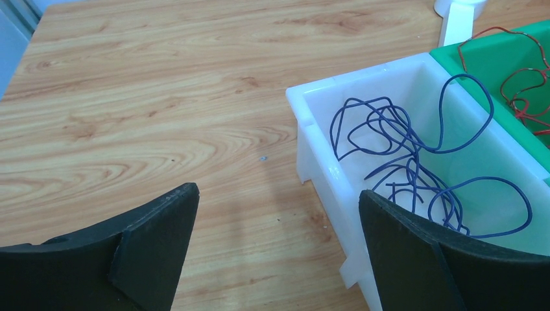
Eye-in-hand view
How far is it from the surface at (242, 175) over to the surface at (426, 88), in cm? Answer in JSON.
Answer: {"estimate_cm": 16.7}
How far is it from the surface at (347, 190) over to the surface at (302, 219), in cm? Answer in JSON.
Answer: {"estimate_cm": 8.1}
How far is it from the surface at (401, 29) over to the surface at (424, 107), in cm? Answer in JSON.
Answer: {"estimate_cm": 19.8}
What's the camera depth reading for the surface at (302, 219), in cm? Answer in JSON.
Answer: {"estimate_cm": 23.0}
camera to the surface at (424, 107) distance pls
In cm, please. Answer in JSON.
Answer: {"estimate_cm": 22.0}
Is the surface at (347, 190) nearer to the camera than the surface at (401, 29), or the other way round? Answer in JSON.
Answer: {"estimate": "surface at (347, 190)"}
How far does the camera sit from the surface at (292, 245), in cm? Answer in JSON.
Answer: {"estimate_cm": 21.8}
